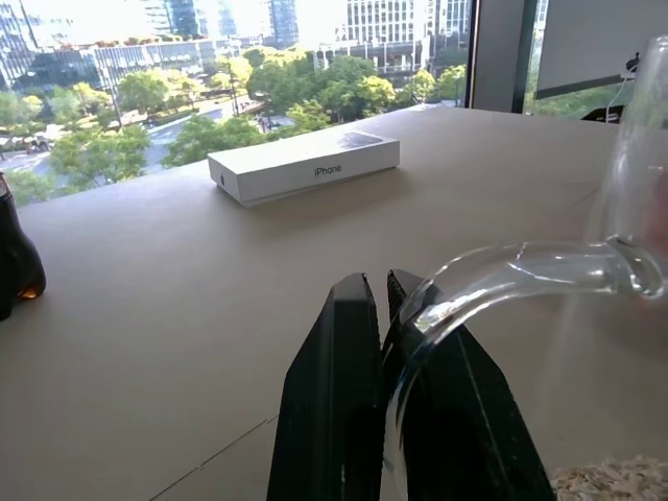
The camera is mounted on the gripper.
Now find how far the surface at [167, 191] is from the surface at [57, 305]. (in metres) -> 0.205 m
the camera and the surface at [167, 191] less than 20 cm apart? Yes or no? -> No
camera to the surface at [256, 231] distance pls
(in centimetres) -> 33.0 cm
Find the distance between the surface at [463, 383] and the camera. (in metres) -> 0.065 m
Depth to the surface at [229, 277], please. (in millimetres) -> 266 mm
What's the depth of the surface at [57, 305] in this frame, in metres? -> 0.253 m
